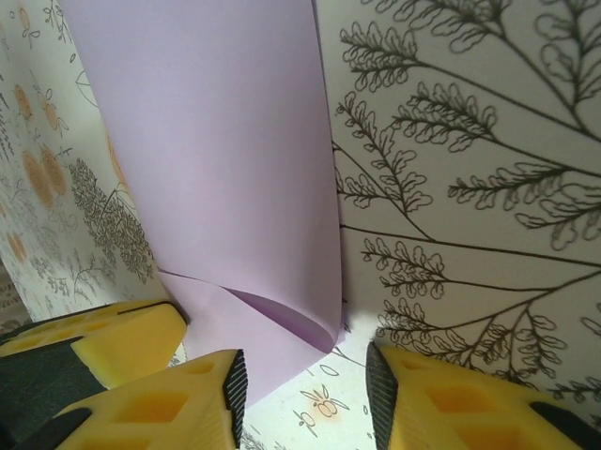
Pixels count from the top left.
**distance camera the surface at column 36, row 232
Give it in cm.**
29.6 centimetres

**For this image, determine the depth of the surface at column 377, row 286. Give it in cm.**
8.4 centimetres

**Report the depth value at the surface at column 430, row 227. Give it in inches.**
2.8 inches

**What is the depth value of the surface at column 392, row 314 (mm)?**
84 millimetres

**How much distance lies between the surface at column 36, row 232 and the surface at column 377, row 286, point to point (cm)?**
31.6 centimetres

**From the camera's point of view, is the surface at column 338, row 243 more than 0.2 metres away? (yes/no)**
no

